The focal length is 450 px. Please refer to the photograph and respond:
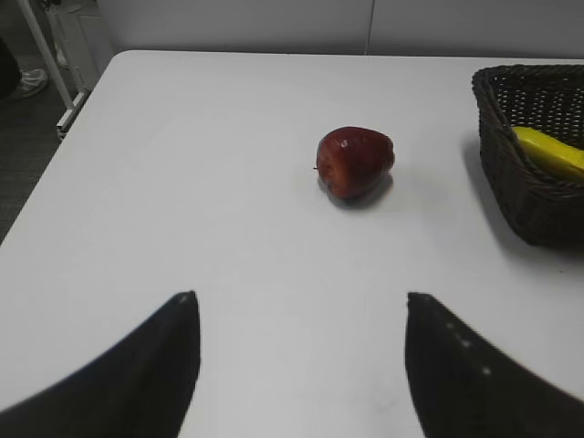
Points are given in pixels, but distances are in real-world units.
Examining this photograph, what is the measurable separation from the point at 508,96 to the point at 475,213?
0.465 feet

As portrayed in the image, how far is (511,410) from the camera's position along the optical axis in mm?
68

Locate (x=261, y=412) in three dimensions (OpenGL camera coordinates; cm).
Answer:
(-2.6, -15.9, -34.6)

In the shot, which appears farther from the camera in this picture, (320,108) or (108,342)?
(320,108)

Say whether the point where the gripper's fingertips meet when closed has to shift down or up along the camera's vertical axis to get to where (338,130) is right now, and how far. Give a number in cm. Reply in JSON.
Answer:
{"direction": "up", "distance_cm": 11.4}

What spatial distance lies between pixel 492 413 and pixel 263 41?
0.77 meters

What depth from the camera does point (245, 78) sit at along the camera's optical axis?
0.68 metres

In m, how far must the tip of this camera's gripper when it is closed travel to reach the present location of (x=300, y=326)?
0.28

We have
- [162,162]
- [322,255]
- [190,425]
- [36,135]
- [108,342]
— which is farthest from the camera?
[36,135]

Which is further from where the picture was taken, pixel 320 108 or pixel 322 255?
pixel 320 108

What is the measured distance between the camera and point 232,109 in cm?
62.5

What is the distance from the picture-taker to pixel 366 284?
42.3 centimetres

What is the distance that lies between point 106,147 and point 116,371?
1.792 ft

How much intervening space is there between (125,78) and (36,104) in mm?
1610

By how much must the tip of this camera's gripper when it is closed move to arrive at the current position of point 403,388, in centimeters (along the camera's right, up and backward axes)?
(8.4, -11.1, -23.6)

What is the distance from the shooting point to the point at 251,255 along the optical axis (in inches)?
17.68

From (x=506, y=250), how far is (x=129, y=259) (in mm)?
375

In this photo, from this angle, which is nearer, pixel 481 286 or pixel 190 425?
pixel 190 425

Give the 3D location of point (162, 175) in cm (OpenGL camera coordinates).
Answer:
(-15.7, 3.7, -53.4)

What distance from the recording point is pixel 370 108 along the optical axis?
0.62m

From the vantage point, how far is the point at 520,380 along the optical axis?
0.08 meters

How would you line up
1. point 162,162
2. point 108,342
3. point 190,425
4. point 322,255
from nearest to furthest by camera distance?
point 190,425, point 108,342, point 322,255, point 162,162

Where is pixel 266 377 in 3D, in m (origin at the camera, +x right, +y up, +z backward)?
(-0.023, -0.139, -0.365)

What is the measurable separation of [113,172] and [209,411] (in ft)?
1.03

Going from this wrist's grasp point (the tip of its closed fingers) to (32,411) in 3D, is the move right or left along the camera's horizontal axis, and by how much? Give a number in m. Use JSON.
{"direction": "left", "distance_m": 0.042}

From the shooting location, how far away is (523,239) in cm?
45.4

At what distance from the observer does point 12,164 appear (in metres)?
1.73
